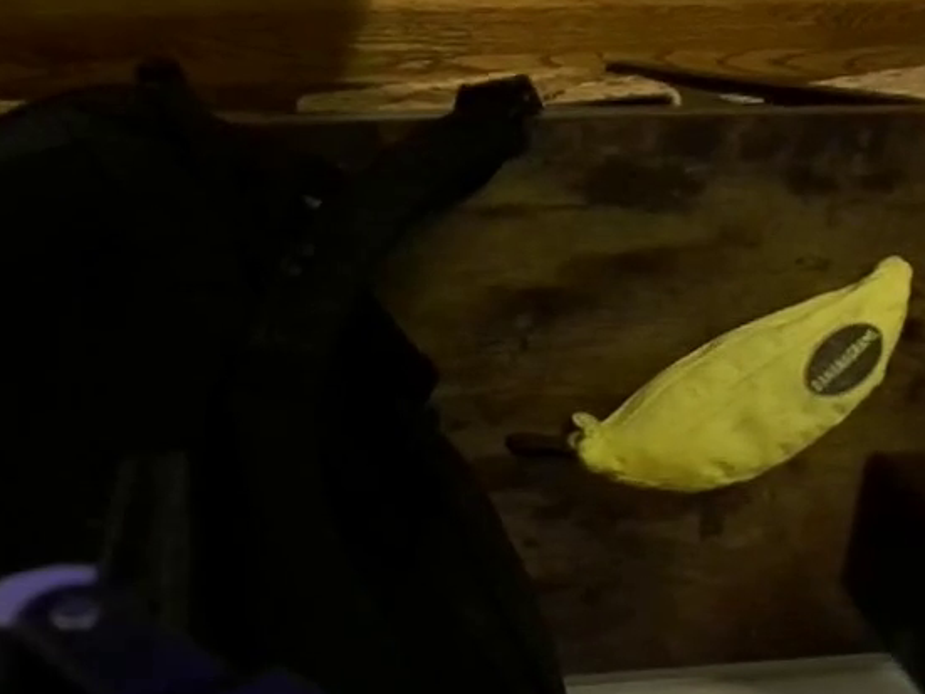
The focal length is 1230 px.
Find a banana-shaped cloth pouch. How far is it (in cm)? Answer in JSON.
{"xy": [761, 390], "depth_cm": 68.4}
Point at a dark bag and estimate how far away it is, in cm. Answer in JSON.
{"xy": [81, 315], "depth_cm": 59.1}
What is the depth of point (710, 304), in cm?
72.0
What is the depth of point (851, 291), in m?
0.702
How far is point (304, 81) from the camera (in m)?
1.426
